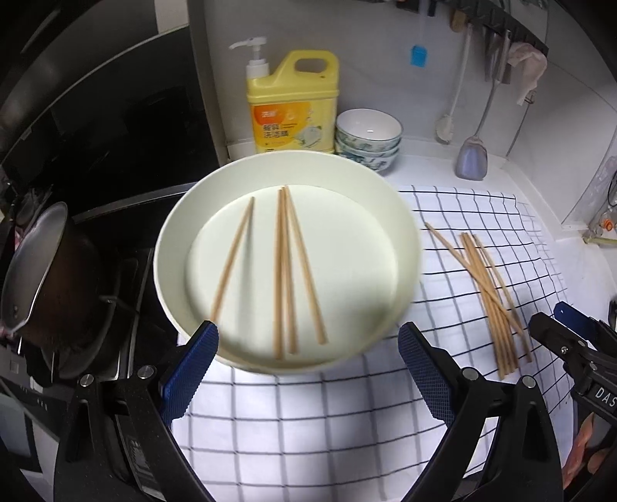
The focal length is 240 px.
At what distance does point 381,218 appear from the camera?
30.5 centimetres

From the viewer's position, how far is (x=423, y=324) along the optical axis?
25.5cm

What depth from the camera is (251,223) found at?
0.311m

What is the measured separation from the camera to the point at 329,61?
26.0cm

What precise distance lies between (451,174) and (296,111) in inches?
14.49

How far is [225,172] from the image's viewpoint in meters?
0.300

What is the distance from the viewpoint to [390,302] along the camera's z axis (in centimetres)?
24.9

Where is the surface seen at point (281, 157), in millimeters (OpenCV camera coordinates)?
(-40, -146, 320)

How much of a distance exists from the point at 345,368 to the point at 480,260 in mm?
270

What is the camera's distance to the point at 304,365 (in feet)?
0.690

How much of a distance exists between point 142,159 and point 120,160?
0.176ft

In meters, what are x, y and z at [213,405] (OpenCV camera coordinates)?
(-0.099, 0.153, 0.198)

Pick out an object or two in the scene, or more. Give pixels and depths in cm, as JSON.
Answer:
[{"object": "white bowl", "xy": [405, 247], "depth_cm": 25.8}]

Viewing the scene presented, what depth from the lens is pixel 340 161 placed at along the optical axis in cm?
30.8

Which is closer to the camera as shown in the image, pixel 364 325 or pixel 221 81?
pixel 364 325

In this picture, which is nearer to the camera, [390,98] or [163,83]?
[163,83]

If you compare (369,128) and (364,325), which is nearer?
(364,325)

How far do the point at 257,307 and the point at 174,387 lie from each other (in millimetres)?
183
